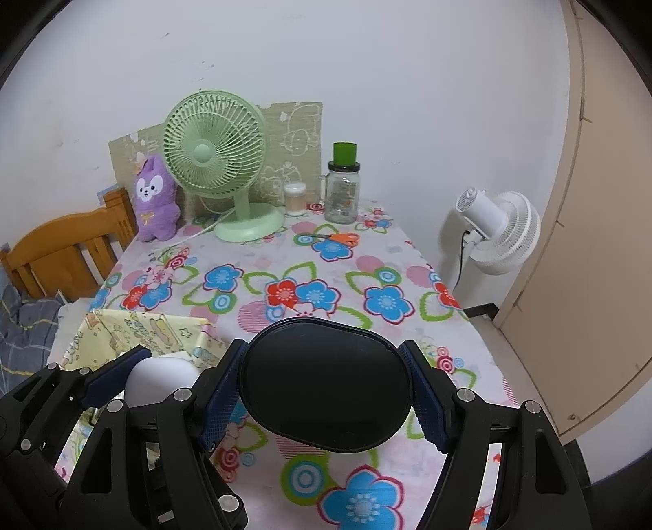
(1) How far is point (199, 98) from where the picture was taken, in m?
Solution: 0.298 m
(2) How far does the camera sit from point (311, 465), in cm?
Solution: 20.1 cm
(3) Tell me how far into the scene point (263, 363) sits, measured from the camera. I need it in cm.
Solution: 10.3 cm
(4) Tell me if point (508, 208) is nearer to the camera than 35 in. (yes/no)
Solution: Yes
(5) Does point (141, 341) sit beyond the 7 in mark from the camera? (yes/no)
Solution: Yes
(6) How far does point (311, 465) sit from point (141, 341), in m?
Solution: 0.243 m
